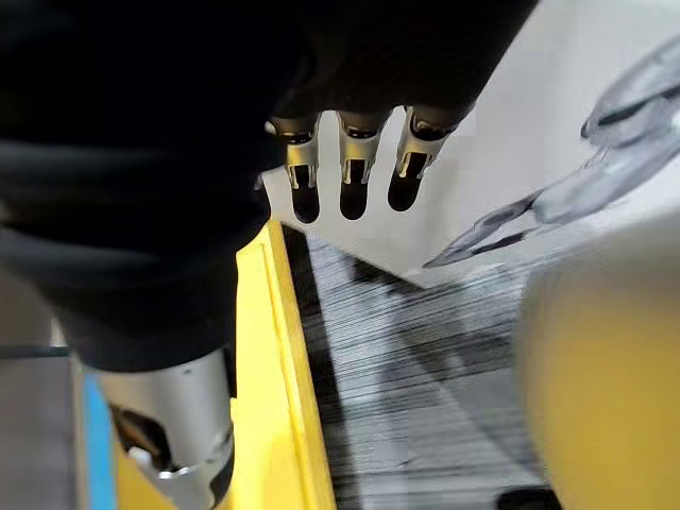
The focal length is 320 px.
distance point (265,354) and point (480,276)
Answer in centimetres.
36.8

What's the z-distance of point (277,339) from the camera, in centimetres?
49.0

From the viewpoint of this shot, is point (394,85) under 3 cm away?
no

